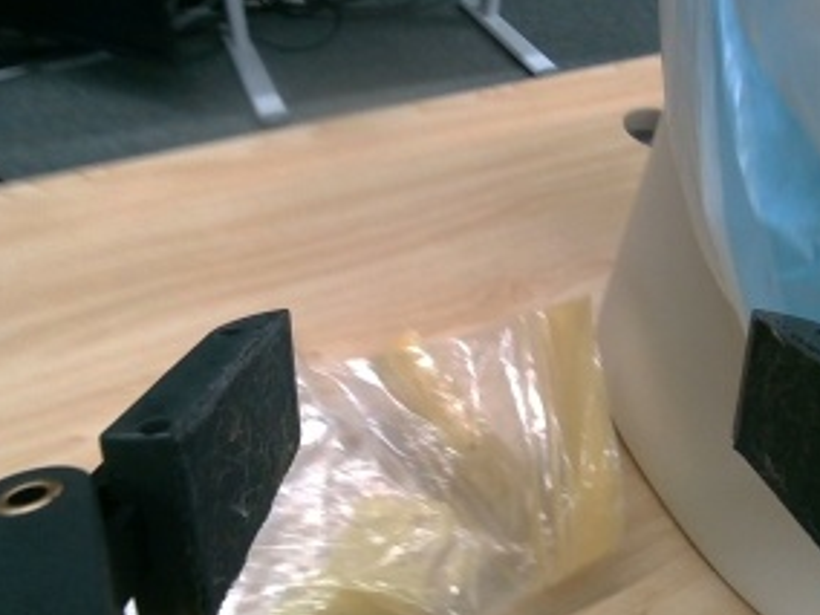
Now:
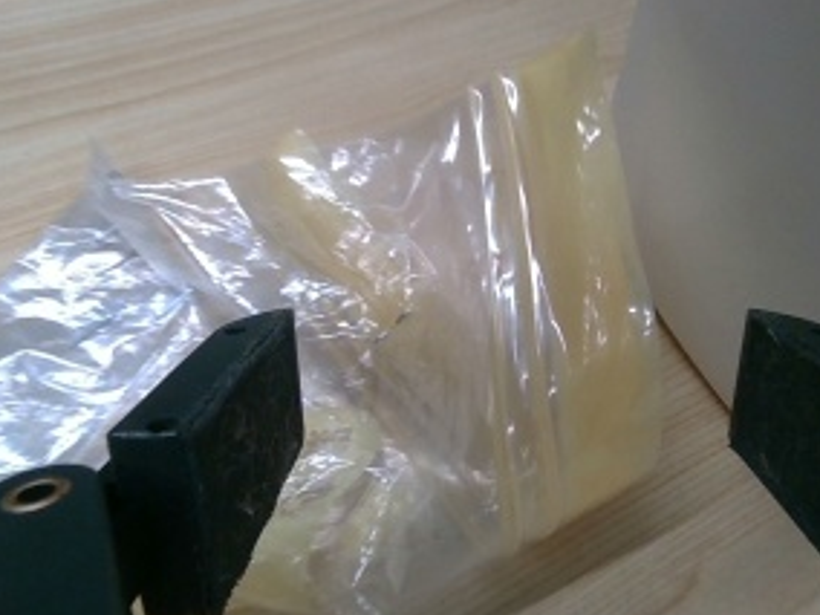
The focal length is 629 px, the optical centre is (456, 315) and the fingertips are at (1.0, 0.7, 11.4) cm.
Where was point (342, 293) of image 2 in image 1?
[435, 429]
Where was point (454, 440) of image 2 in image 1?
[504, 525]
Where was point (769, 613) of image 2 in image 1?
out of view
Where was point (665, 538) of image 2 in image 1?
[627, 590]
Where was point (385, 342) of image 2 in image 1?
[461, 462]
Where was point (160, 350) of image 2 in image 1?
[314, 461]
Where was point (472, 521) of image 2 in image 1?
[513, 573]
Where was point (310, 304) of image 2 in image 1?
[415, 435]
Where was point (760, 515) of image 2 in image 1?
[686, 578]
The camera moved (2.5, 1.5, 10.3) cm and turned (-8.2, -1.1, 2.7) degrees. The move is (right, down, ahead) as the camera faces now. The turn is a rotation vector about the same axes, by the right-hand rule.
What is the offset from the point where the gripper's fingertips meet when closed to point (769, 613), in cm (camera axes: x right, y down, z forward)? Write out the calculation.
Same point in image 1: out of view, so can't triangulate
Depth ≈ 13.2 cm
Right of the camera = (x − centre x) × depth / focal length = (769 − 456) × 13.2 / 629 = 6.6 cm
Down from the camera = (y − centre y) × depth / focal length = (613 − 315) × 13.2 / 629 = 6.3 cm
Offset = (right, down, depth) − fingertips = (6.6, 6.3, 13.2) − (1.0, 0.7, 11.4) = (5.6, 5.6, 1.8) cm
Is that point where the fingertips would close? no
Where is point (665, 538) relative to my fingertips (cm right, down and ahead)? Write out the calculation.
Same point in image 1: (627, 590)
Lens distortion: small
With the camera's turn undone = (627, 590) rotated by (8.2, 1.1, -2.7) degrees = (642, 482)
Parallax in y = 482 − 538 = -56 px
Pixels from centre = 482 − 315 = 167 px
Depth = (focal length × move down − pixels from centre × move ahead) / parallax = (629 × 1.5 − 167 × 10.3) / (-56) = (943.5 − 1720.1) / (-56) = -776.6 / (-56) = 13.9 cm
Right of the camera = (x − centre x) × depth / focal length = (665 − 456) × 13.9 / 629 = 4.6 cm
Down from the camera = (y − centre y) × depth / focal length = (538 − 315) × 13.9 / 629 = 4.9 cm
Offset = (right, down, depth) − fingertips = (4.6, 4.9, 13.9) − (1.0, 0.7, 11.4) = (3.6, 4.2, 2.5) cm
Is that point where the fingertips would close? no
